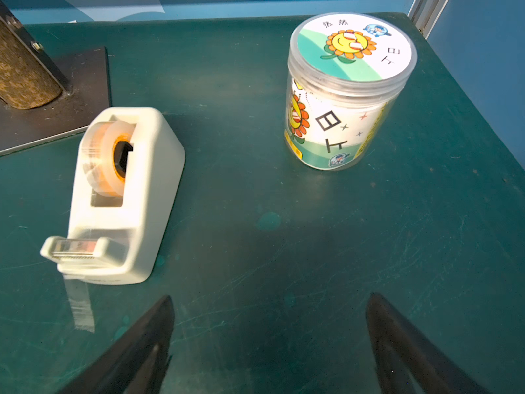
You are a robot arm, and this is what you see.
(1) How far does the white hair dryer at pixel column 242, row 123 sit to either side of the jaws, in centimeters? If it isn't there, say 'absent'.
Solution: absent
(2) The dispenser at pixel column 124, row 190 on the left side of the tool? True or false? If it isn't there, say 'absent'.
Solution: True.
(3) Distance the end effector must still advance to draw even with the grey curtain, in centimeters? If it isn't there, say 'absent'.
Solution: absent
